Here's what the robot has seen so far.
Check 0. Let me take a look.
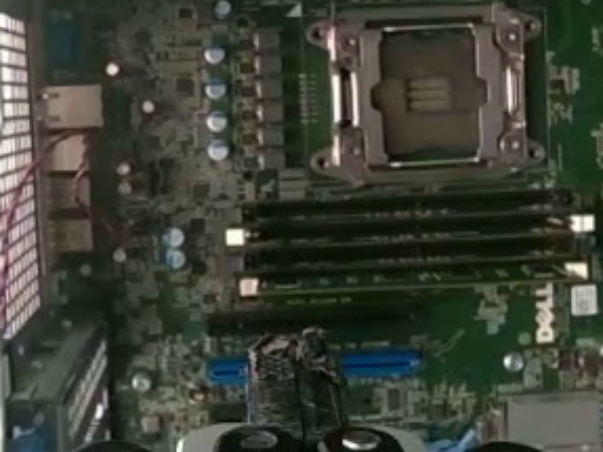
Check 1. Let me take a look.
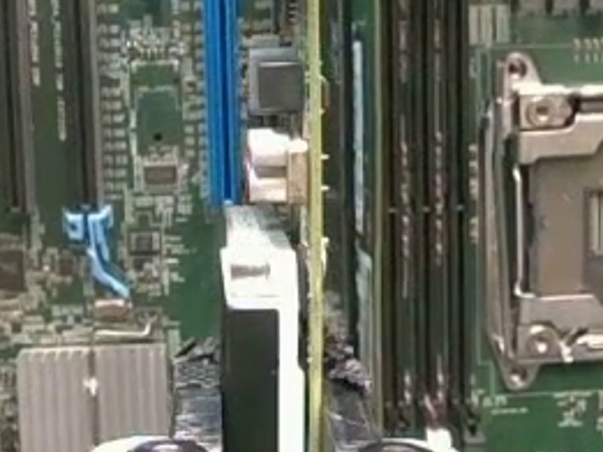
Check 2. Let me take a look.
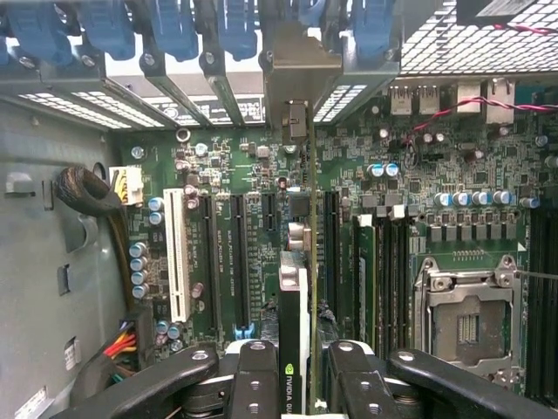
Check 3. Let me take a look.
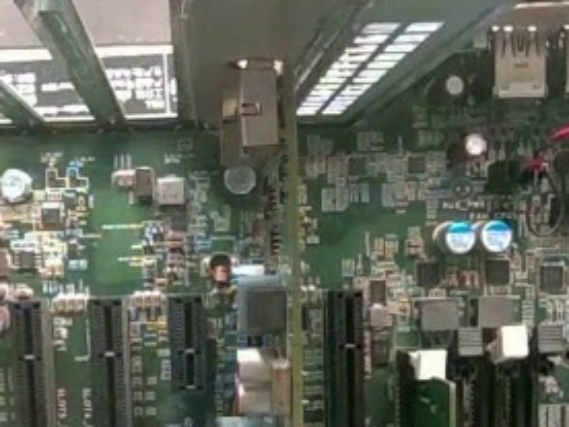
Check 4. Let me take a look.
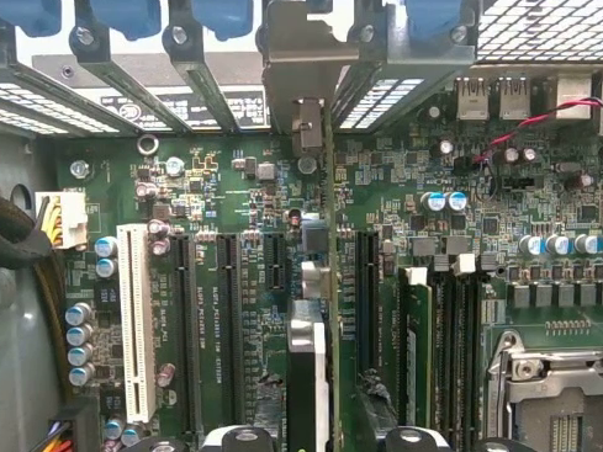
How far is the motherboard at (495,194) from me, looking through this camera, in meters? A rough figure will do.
About 0.22 metres from the camera.
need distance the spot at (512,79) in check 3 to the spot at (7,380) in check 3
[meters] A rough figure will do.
They're about 0.15 metres apart.
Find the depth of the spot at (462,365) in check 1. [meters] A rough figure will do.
I'd say 0.29 metres.
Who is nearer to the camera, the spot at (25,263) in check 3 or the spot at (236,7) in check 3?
That would be the spot at (236,7) in check 3.
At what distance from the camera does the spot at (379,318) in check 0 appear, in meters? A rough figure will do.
It's about 0.37 metres away.
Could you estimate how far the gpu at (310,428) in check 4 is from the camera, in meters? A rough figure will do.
0.13 metres from the camera.
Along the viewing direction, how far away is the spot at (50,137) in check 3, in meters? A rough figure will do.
Roughly 0.21 metres.
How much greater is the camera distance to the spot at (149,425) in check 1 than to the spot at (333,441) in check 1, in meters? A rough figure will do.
That's about 0.15 metres.
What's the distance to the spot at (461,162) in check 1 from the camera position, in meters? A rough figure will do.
Roughly 0.27 metres from the viewpoint.
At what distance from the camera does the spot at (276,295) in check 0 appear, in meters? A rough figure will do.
It's roughly 0.36 metres from the lens.
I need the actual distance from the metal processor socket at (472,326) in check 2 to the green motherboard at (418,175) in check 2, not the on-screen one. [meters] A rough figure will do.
Close to 0.11 metres.
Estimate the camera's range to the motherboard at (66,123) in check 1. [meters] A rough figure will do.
0.26 metres from the camera.
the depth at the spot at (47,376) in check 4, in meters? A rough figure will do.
Approximately 0.21 metres.
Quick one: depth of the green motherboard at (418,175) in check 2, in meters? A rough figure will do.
Depth: 0.23 metres.
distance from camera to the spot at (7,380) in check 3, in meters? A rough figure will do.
Maybe 0.21 metres.
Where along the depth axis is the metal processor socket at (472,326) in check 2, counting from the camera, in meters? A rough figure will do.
The depth is 0.24 metres.
